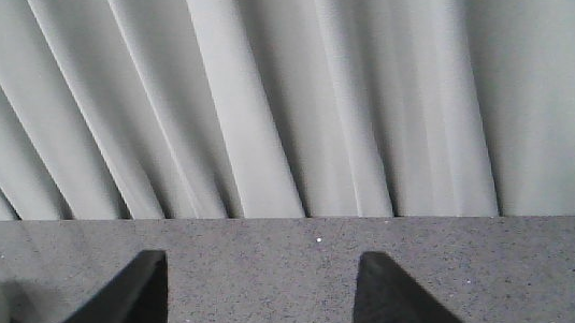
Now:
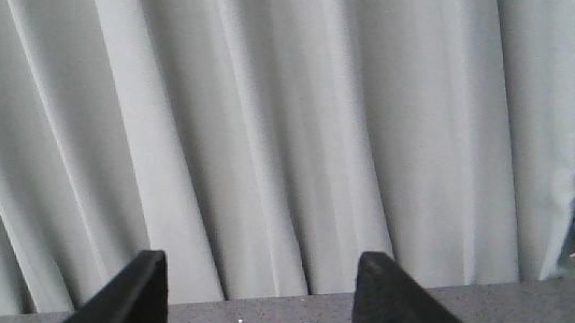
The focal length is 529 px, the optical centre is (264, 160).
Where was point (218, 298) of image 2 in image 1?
[298, 215]
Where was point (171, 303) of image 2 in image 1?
[251, 217]
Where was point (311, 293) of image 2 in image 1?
[396, 214]
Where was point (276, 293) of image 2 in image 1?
[359, 212]
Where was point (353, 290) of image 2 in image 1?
[444, 214]
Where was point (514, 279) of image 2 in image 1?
out of view
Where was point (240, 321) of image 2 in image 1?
[318, 240]
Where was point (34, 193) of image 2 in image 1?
[120, 108]
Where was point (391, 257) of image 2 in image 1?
[490, 181]
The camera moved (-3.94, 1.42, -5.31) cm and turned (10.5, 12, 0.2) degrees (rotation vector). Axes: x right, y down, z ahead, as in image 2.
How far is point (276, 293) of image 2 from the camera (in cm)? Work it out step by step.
In image 1: (359, 212)
Lens distortion: small
With the camera's turn undone = (359, 212) rotated by (-10.5, -12, -0.2) degrees = (249, 311)
Parallax in x = 249 − 276 = -27 px
Pixels from centre = 249 − 264 = -15 px
Depth = (focal length × move right − pixels from centre × move ahead) ÷ parallax = (529 × (-3.94) − (-15) × (-5.31)) ÷ (-27) = (-2084.26 − 79.65) ÷ (-27) = -2163.91 ÷ (-27) = 80.1 cm
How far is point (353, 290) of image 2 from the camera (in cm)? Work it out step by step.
In image 1: (444, 214)
Lens distortion: small
With the camera's turn undone = (444, 214) rotated by (-10.5, -12, -0.2) degrees = (331, 310)
Parallax in x = 331 − 353 = -22 px
Pixels from centre = 331 − 264 = 67 px
Depth = (focal length × move right − pixels from centre × move ahead) ÷ parallax = (529 × (-3.94) − 67 × (-5.31)) ÷ (-22) = (-2084.26 − (-355.77)) ÷ (-22) = -1728.49 ÷ (-22) = 78.6 cm
